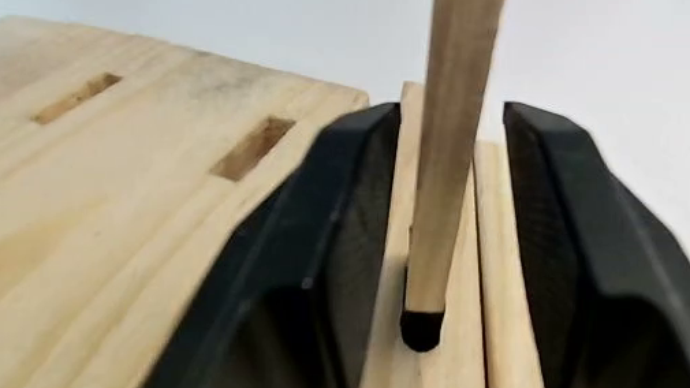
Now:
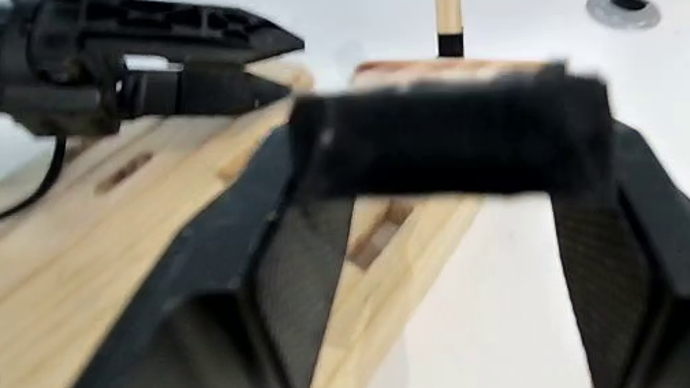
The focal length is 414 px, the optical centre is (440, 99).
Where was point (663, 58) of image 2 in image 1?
hidden
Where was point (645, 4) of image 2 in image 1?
out of view
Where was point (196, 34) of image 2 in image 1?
out of view
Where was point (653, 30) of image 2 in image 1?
out of view
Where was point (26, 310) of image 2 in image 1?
out of view
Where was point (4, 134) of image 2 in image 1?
out of view
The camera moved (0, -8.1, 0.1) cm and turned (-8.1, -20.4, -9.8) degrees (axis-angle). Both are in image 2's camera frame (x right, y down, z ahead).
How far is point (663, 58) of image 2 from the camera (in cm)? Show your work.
Same point in image 1: hidden, so can't triangulate
Estimated depth ≈ 30.2 cm
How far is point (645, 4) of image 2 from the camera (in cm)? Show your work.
Same point in image 1: out of view, so can't triangulate
Estimated depth ≈ 34.6 cm
